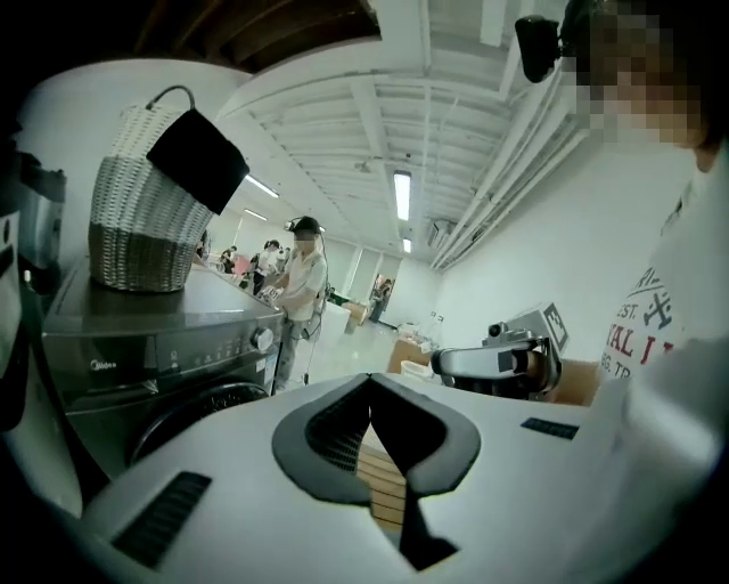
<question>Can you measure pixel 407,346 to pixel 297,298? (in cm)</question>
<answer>Approximately 189.0 cm</answer>
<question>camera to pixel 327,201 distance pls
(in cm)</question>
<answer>Approximately 365.3 cm</answer>
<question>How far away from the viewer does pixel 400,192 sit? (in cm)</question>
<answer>Approximately 197.4 cm</answer>
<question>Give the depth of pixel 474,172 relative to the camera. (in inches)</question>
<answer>Approximately 58.1 in</answer>
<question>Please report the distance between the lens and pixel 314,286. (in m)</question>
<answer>Approximately 1.315 m</answer>
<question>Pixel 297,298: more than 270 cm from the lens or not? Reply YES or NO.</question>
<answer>NO</answer>
